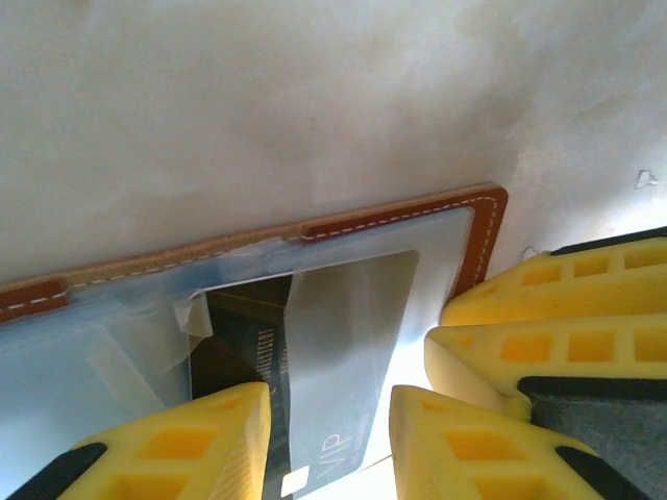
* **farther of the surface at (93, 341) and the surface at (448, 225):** The surface at (448, 225)
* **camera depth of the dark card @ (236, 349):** 8.9 centimetres
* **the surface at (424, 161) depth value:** 9.3 centimetres
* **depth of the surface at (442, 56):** 8.1 centimetres
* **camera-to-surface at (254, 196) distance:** 7.8 centimetres
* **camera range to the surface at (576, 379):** 7.0 centimetres
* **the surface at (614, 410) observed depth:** 6.3 centimetres
